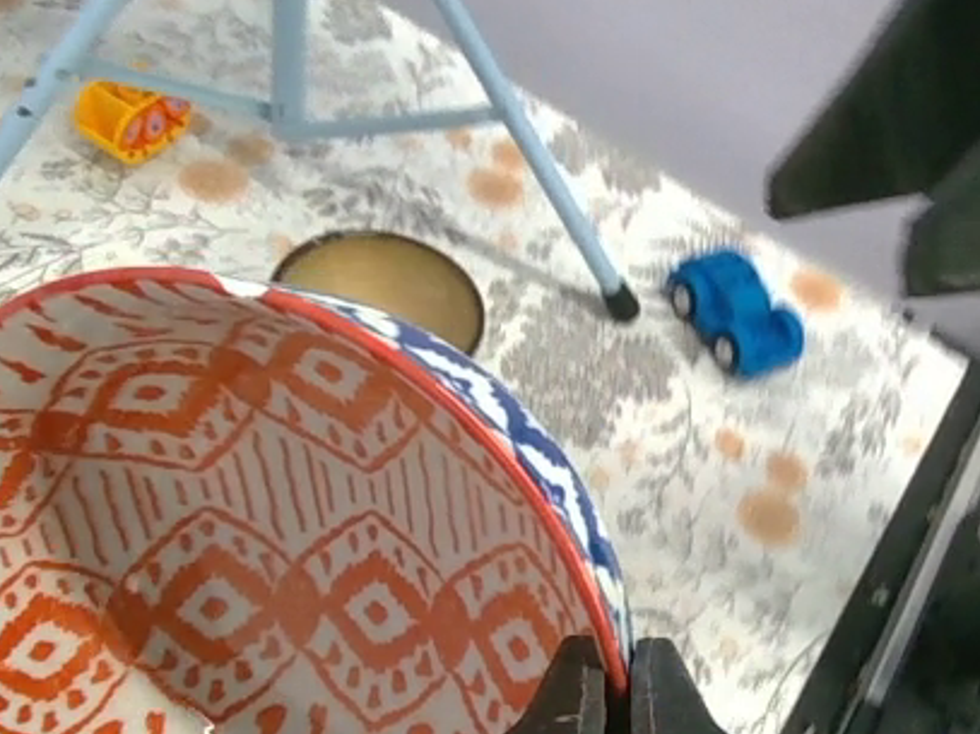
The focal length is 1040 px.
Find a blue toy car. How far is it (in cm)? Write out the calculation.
Pixel: (738, 314)
Opposite edges: (691, 255), (781, 368)
Size in the image = sqrt((781 - 691)**2 + (368 - 255)**2) = 144 px
Physical size ~ 9.6 cm
Depth = focal length * physical size / size in the image = 1040 * 9.6 / 144 = 69.3 cm
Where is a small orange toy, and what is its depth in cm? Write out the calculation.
Pixel: (136, 119)
Opposite edges: (117, 161), (140, 87)
Size in the image = sqrt((140 - 117)**2 + (161 - 87)**2) = 77 px
Physical size ~ 4.7 cm
Depth = focal length * physical size / size in the image = 1040 * 4.7 / 77 = 63.5 cm
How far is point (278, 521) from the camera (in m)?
0.180
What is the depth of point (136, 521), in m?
0.175
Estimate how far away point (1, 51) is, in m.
0.656
